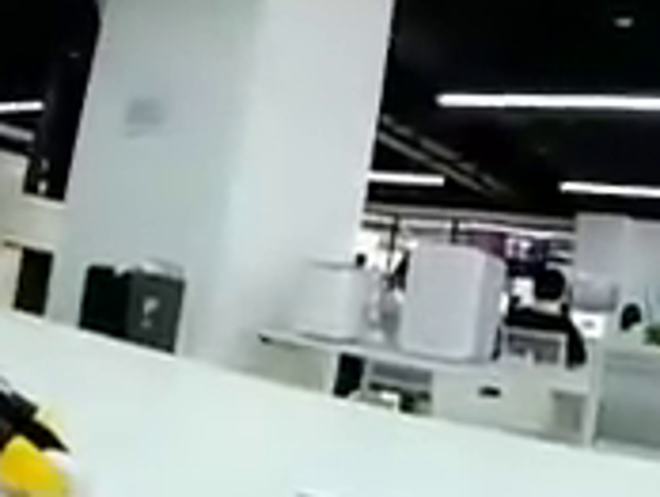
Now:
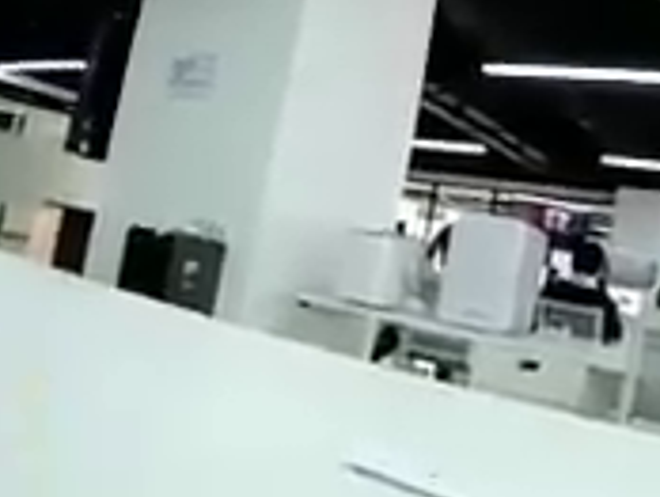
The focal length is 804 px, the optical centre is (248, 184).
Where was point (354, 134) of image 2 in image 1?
[312, 168]
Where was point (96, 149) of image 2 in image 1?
[55, 190]
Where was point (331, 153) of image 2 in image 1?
[289, 188]
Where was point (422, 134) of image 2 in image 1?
[379, 167]
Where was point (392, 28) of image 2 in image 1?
[347, 61]
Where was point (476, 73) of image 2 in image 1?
[430, 104]
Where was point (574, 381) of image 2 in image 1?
[538, 406]
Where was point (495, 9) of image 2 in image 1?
[448, 39]
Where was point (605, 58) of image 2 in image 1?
[560, 85]
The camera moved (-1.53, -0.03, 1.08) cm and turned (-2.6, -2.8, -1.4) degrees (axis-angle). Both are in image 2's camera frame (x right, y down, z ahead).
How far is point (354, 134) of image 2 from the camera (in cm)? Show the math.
In image 1: (312, 168)
Lens distortion: small
Without the rotation = (312, 168) rotated by (2.6, 2.8, 1.4) degrees = (353, 133)
Parallax in x = 353 - 354 = -1 px, too small to triangulate
Estimated depth ≈ 369.9 cm
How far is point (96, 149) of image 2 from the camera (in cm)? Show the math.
In image 1: (55, 190)
Lens distortion: small
Without the rotation = (55, 190) rotated by (2.6, 2.8, 1.4) degrees = (96, 149)
Parallax in x = 96 - 96 = 0 px, too small to triangulate
Estimated depth ≈ 417.4 cm
